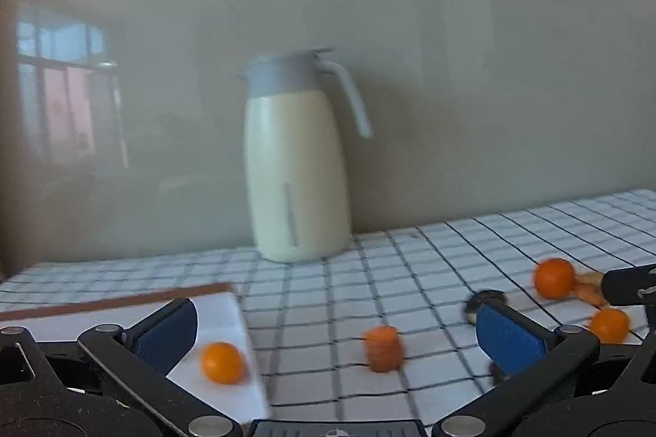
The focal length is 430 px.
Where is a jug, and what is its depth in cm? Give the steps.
Position in the image: (294, 161)
Edge pixels: (308, 50), (308, 259)
Size in pixels = 259 − 50 = 209 px
Real size ≈ 26.6 cm
Distance = focal length × real size / size in pixels = 430 × 26.6 / 209 = 54.7 cm
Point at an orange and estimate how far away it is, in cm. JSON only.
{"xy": [223, 366], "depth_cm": 27.9}
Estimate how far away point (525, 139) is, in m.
0.659
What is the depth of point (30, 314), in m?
0.321
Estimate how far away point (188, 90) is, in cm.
62.0
